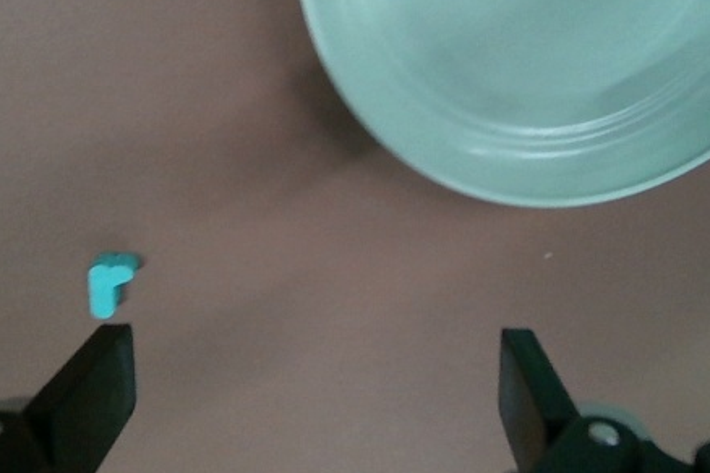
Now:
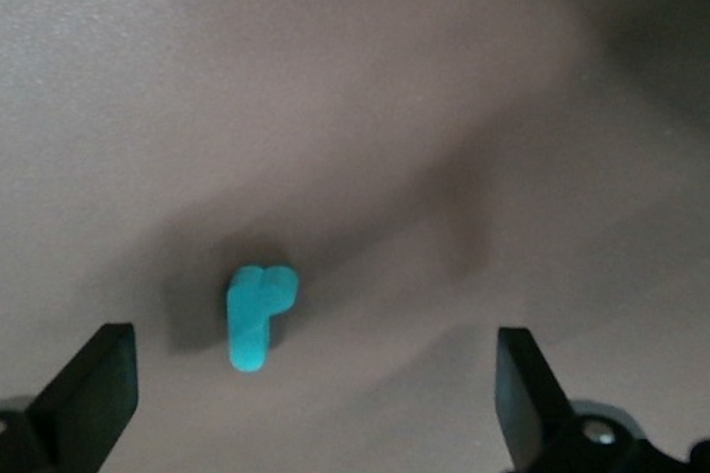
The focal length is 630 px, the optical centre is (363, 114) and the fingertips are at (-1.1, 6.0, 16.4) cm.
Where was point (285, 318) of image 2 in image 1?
[128, 285]
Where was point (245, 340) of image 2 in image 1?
[100, 299]
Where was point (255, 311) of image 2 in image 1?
[107, 282]
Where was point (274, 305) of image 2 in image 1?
[120, 278]
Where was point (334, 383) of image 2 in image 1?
[162, 323]
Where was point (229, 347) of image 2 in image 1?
[90, 303]
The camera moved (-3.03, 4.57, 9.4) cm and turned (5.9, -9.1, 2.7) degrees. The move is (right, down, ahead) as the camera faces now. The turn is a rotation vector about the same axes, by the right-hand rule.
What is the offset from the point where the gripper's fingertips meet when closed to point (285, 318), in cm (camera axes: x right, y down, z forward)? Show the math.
Same point in image 1: (128, 285)
Lens distortion: small
Corrected for the turn = (128, 285) rotated by (-5.9, 9.1, -2.7) degrees = (240, 356)
Parallax in x = 240 - 285 = -45 px
Pixels from centre = 240 - 363 = -123 px
Depth = (focal length * move right - pixels from centre * move ahead) / parallax = (630 * (-3.03) - (-123) * 9.4) / (-45) = (-1908.9 - (-1156.2)) / (-45) = -752.7 / (-45) = 16.7 cm
Right of the camera = (x - centre x) * depth / focal length = (285 - 363) * 16.7 / 630 = -2.1 cm
Down from the camera = (y - centre y) * depth / focal length = (318 - 114) * 16.7 / 630 = 5.4 cm
Offset = (right, down, depth) - fingertips = (-2.1, 5.4, 16.7) - (-1.1, 6.0, 16.4) = (-1.0, -0.6, 0.3) cm
Would the fingertips close on that exact spot? yes
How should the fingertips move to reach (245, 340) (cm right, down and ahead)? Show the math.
Same point in image 1: (100, 299)
Lens distortion: small, but the point shifts too little to triangulate reliably
Depth by eye ≈ 15.4 cm
Right of the camera = (x - centre x) * depth / focal length = (245 - 363) * 15.4 / 630 = -2.9 cm
Down from the camera = (y - centre y) * depth / focal length = (340 - 114) * 15.4 / 630 = 5.5 cm
Offset = (right, down, depth) - fingertips = (-2.9, 5.5, 15.4) - (-1.1, 6.0, 16.4) = (-1.8, -0.5, -1.0) cm
Would the fingertips close on that exact spot? yes
